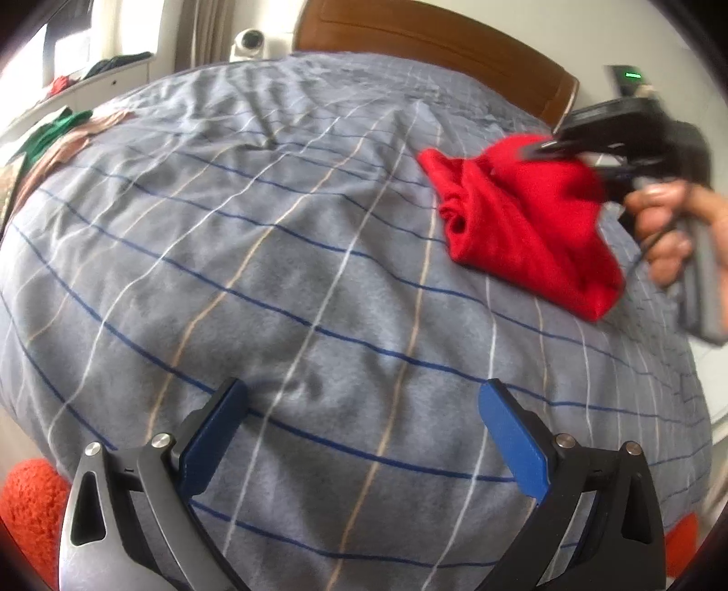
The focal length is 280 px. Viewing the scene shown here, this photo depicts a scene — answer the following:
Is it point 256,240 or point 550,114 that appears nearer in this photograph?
point 256,240

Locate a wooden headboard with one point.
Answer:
(432, 41)

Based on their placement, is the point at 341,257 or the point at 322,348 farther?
the point at 341,257

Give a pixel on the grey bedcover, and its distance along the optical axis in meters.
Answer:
[272,272], 0.139 meters

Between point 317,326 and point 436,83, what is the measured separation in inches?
52.93

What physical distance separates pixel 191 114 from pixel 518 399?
453 millimetres

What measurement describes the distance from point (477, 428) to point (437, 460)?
26 millimetres

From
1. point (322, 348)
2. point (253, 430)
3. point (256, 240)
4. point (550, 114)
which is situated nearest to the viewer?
point (253, 430)

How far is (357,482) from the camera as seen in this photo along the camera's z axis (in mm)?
96

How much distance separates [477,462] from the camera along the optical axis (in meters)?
0.107

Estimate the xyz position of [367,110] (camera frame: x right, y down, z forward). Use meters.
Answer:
(0.010, -0.314, 0.388)

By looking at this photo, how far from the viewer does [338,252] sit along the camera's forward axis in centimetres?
15.8

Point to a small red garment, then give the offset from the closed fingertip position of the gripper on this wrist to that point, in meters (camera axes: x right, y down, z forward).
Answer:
(523,227), offset (0.133, -0.096, 0.068)

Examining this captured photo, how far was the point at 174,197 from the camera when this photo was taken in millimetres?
159

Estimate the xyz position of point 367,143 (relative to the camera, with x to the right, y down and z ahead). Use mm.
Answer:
(7, -177, 282)

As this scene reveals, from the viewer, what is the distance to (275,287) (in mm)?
135

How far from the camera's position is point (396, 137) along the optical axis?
317 mm

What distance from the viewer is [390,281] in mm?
154

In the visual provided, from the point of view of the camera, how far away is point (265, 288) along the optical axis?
0.437ft

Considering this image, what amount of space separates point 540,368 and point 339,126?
336mm
